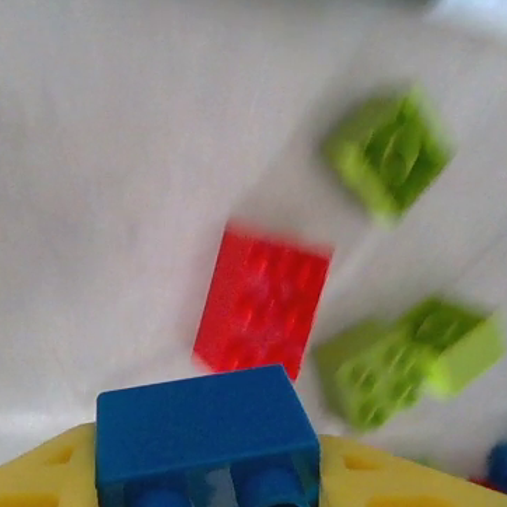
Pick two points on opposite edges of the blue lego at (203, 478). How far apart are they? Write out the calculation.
Real size ≈ 3.1 cm
Edge pixels: (95, 478), (318, 478)
Size in pixels = 318 − 95 = 223 px
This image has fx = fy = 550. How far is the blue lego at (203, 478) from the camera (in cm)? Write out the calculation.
Distance from the camera = focal length × real size ÷ size in pixels = 550 × 3.1 ÷ 223 = 7.6 cm
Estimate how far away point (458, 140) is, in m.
0.22
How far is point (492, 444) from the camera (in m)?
0.27
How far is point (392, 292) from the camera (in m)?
0.22
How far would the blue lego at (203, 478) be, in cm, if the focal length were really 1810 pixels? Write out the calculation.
Distance from the camera = focal length × real size ÷ size in pixels = 1810 × 3.1 ÷ 223 = 25.2 cm
